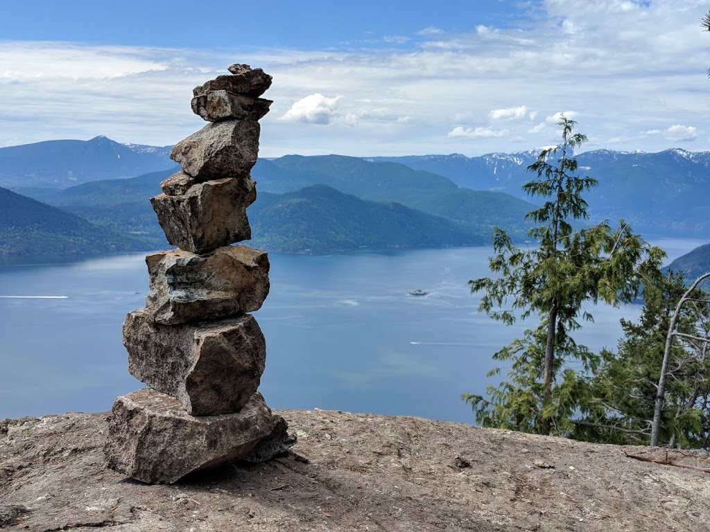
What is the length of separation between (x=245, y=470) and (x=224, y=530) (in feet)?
6.09

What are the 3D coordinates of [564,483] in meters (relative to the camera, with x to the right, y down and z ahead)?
(3.01, 3.13, 9.02)

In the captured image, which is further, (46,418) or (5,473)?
(46,418)

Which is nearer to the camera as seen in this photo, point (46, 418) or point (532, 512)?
point (532, 512)

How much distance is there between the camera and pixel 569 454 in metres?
10.4

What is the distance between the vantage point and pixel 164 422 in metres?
7.17

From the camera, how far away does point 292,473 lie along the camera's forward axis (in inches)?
315

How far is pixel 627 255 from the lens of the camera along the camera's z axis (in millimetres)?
15469

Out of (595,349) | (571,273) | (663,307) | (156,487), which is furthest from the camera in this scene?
(595,349)

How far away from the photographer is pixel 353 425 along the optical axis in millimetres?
10508

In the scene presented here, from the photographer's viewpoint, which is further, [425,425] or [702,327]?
[702,327]

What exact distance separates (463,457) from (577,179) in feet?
35.0

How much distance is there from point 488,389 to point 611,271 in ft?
20.7

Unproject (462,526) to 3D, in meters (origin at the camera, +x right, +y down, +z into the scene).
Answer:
(1.19, 2.89, 6.98)

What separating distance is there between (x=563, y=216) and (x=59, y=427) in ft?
46.5

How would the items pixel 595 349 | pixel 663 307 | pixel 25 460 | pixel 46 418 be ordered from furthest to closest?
pixel 595 349 → pixel 663 307 → pixel 46 418 → pixel 25 460

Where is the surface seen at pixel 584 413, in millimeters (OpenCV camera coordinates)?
(6572, 4213, 17984)

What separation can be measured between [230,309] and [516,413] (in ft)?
39.6

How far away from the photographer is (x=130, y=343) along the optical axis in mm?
8172

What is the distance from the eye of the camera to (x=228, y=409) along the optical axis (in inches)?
296

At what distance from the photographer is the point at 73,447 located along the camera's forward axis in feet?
29.0

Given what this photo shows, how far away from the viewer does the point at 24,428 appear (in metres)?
9.66

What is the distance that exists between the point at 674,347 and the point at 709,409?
1.93m
